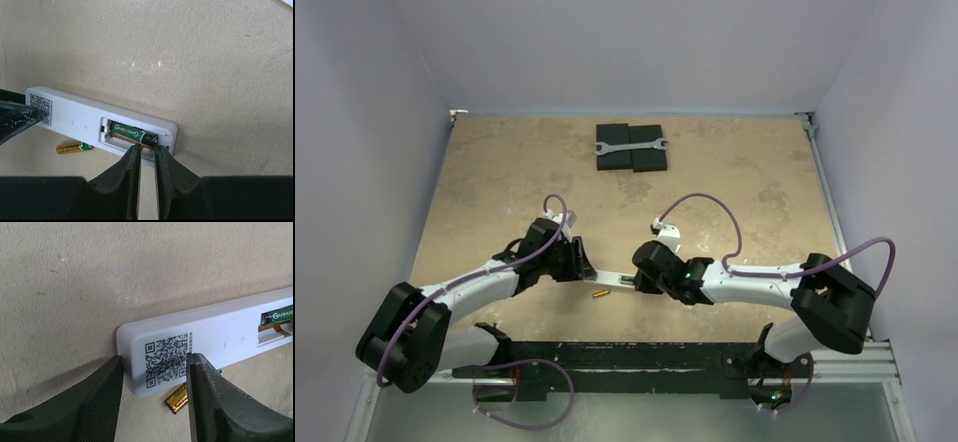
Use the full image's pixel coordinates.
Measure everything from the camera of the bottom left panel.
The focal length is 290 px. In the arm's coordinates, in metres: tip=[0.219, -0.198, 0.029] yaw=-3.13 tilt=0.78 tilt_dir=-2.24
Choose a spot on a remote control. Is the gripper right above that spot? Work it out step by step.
Remote control: at (221, 329)
Spot straight below the gripper: (158, 358)
Gap right in the image ~ 0.041 m
Gap up in the image ~ 0.009 m
Image right, in the arm's axes = (cos(yaw), sin(yaw)) = (cos(-3.13), sin(-3.13)) = (-1.000, -0.012)
Image up, in the arm's axes = (-sin(yaw), cos(yaw)) = (0.012, -1.000)
Move = gap right * image right + gap up * image up = 0.041 * (-1.000, -0.012) + 0.009 * (0.012, -1.000) = (-0.041, -0.009) m
Target = tip + move = (0.219, -0.198) + (-0.041, -0.009) = (0.178, -0.207) m
Distance to move = sqrt((-0.041)**2 + (-0.009)**2) = 0.042 m
Lined up (within 0.02 m)? 0.042 >= 0.02, so no
